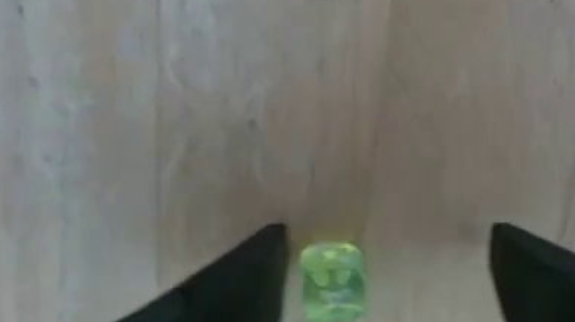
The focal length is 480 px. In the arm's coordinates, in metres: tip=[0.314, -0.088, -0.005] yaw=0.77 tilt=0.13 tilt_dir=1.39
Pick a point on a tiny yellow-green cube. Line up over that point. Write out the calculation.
Tiny yellow-green cube: at (335, 284)
Where the gripper would land: (386, 239)
Gap right in the picture: about -0.012 m
Gap up in the picture: about -0.009 m
Picture right, in the arm's axes = (cos(yaw), sin(yaw)) = (cos(0.77), sin(0.77)) = (0.718, 0.696)
Picture up, in the arm's axes = (-sin(yaw), cos(yaw)) = (-0.696, 0.718)
Move = gap right * picture right + gap up * picture up = -0.012 * (0.718, 0.696) + (-0.009) * (-0.696, 0.718) = (-0.002, -0.015) m
Goal = tip + move = (0.314, -0.088) + (-0.002, -0.015) = (0.312, -0.103) m
Length of the move = sqrt((-0.002)^2 + (-0.015)^2) = 0.015 m
Lined up to begin with (within 0.02 m)? 0.015 < 0.02, so yes
